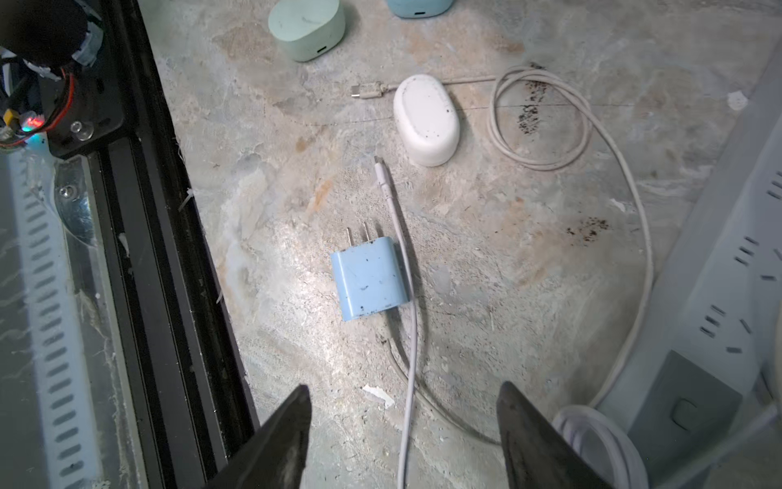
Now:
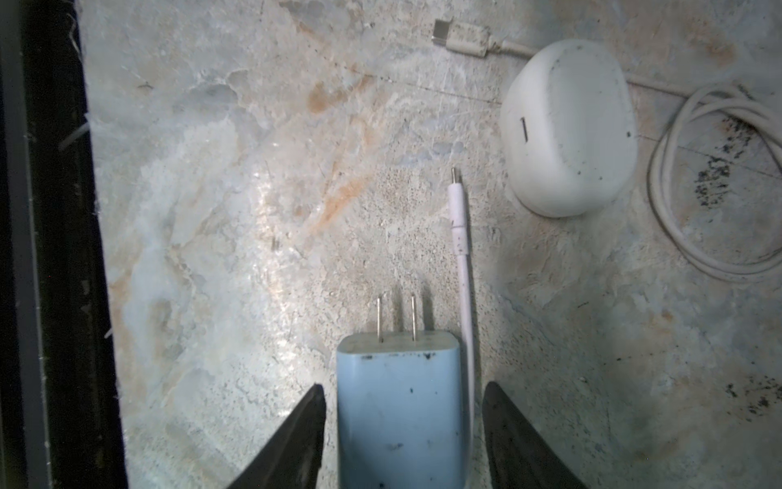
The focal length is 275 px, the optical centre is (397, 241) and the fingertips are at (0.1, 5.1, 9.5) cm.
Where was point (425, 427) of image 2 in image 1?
[377, 275]
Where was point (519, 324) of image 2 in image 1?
[433, 229]
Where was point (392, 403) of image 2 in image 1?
[359, 268]
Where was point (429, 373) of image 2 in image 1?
[374, 249]
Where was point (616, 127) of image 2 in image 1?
[440, 109]
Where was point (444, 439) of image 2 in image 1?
[387, 278]
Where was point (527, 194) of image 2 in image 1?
[416, 157]
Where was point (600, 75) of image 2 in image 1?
[426, 88]
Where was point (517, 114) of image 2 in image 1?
[397, 119]
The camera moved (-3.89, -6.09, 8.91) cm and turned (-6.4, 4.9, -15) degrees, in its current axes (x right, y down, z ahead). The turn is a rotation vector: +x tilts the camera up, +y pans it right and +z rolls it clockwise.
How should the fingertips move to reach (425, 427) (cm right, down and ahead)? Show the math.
Match in image 1: (377, 275)
Lens distortion: small
Without the rotation = (377, 275) rotated by (6.4, -4.9, 15) degrees = (349, 235)
Parallax in y = 235 − 427 = -192 px
Pixels from centre = 235 − 241 = -6 px
Depth = (focal length × move down − pixels from centre × move ahead) / parallax = (275 × (-6.09) − (-6) × 8.91) / (-192) = (-1674.75 − (-53.46)) / (-192) = -1621.29 / (-192) = 8.4 cm
Right of the camera ≈ 0.8 cm
Down from the camera ≈ 5.3 cm
From the fingertips = (right, down, depth) − fingertips = (0.8, 5.3, 8.4) − (0.1, 5.1, 9.5) = (0.7, 0.2, -1.1) cm
If I closed now, would that point be between the fingertips? yes
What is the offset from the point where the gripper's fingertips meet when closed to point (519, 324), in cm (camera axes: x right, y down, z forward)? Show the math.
Match in image 1: (433, 229)
Lens distortion: small
Without the rotation = (433, 229) rotated by (6.4, -4.9, 15) degrees = (416, 205)
Parallax in y = 205 − 324 = -119 px
Pixels from centre = 205 − 241 = -36 px
Depth = (focal length × move down − pixels from centre × move ahead) / parallax = (275 × (-6.09) − (-36) × 8.91) / (-119) = (-1674.75 − (-320.76)) / (-119) = -1353.99 / (-119) = 11.4 cm
Right of the camera ≈ 5.0 cm
Down from the camera ≈ 3.2 cm
From the fingertips = (right, down, depth) − fingertips = (5.0, 3.2, 11.4) − (0.1, 5.1, 9.5) = (4.9, -1.9, 1.9) cm
If I closed now, would that point be between the fingertips? no
